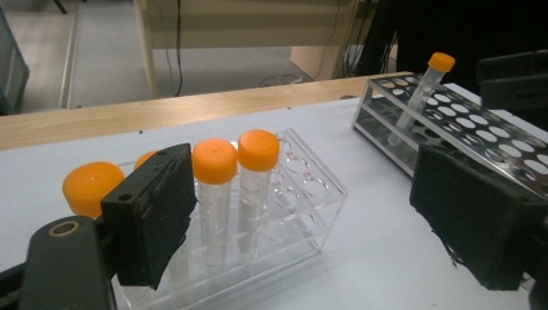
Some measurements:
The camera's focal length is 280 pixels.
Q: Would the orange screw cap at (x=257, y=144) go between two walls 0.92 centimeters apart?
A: nope
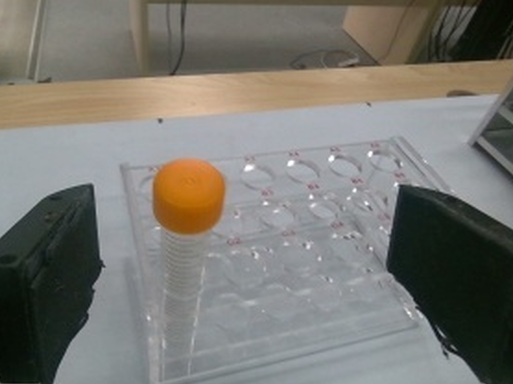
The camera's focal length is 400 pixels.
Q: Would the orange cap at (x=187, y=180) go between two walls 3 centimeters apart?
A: yep
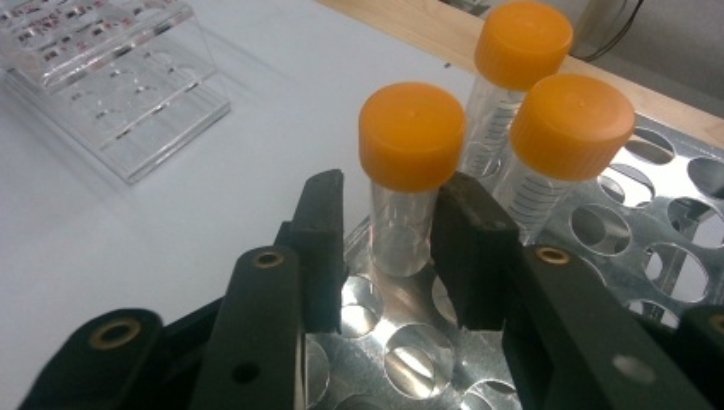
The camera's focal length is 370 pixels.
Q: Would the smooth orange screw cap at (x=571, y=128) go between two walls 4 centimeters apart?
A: yep
